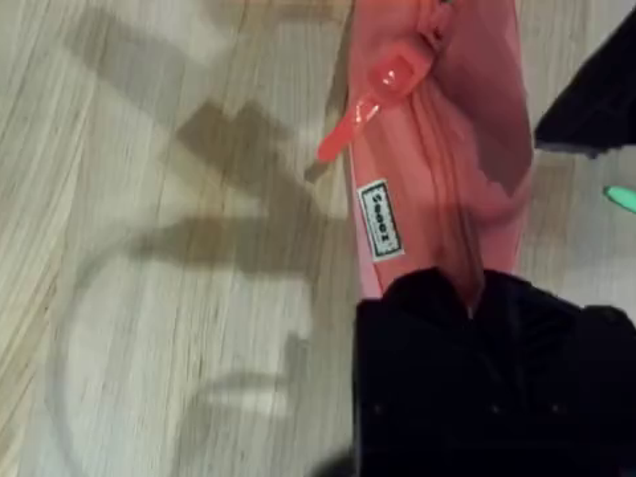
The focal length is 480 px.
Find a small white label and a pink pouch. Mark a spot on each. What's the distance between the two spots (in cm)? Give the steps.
Small white label: at (386, 243), depth ≈ 20.2 cm
Pink pouch: at (432, 127), depth ≈ 18.1 cm
Offset in the image plane ≈ 4.6 cm
Depth offset = 20.2 - 18.1 = 2.1 cm
Total distance = √(offset in the image plane² + depth offset²) = √(4.6² + 2.1²) = 5.1 cm
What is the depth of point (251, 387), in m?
0.258
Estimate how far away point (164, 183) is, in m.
0.264
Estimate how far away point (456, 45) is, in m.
0.197
